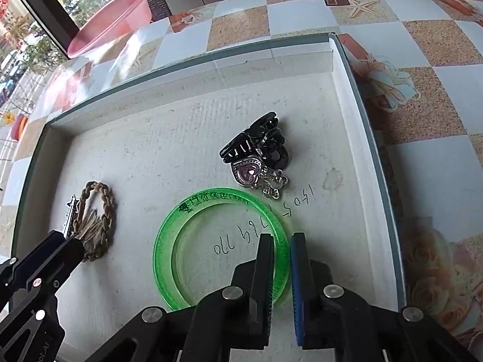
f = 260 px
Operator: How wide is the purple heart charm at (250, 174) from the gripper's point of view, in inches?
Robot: ~0.7 in
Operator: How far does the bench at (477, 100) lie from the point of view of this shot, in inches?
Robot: ~5.8 in
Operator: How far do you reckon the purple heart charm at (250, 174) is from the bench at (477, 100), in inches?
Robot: ~6.9 in
